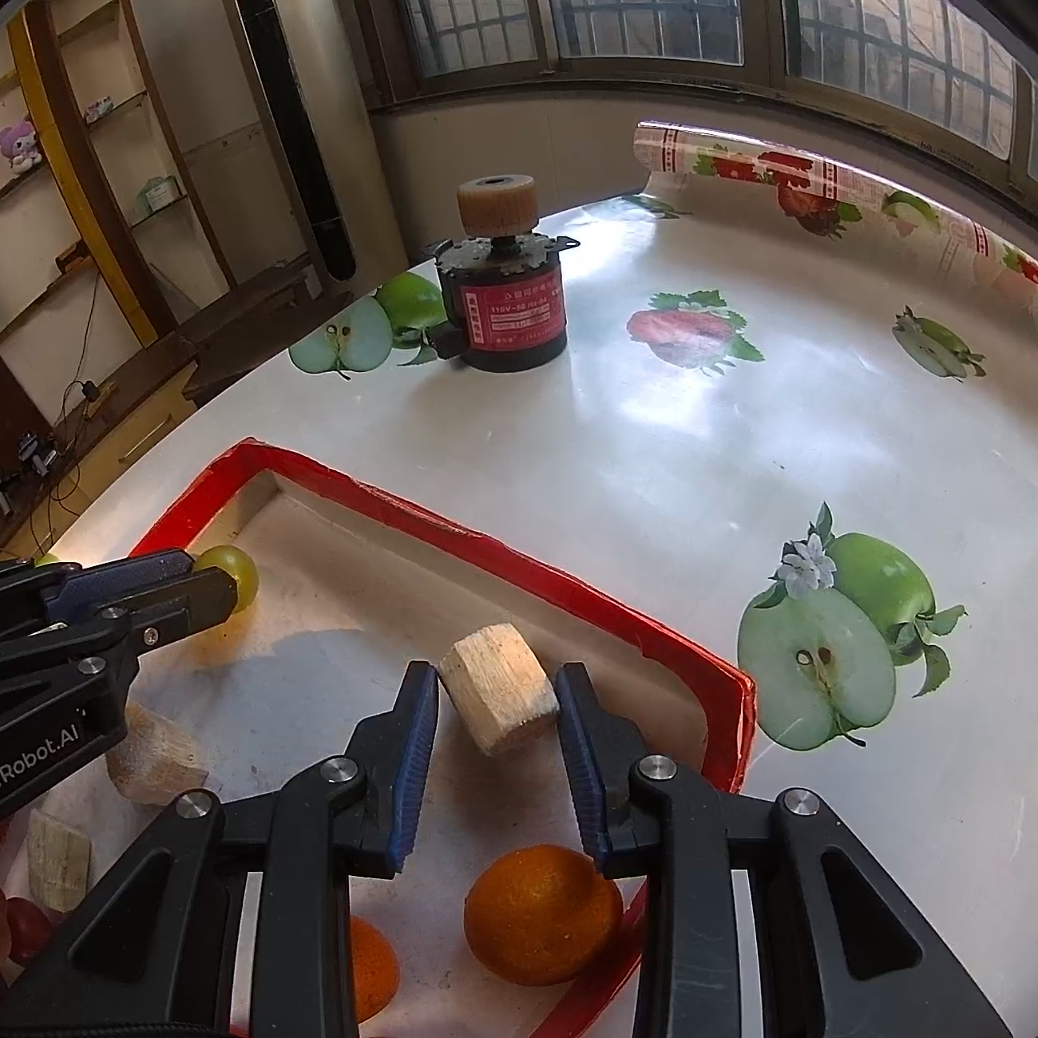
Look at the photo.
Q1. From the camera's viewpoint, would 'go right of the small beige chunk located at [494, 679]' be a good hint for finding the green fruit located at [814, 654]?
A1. Yes.

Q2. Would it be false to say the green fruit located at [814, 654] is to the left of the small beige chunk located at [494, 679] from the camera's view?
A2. Yes.

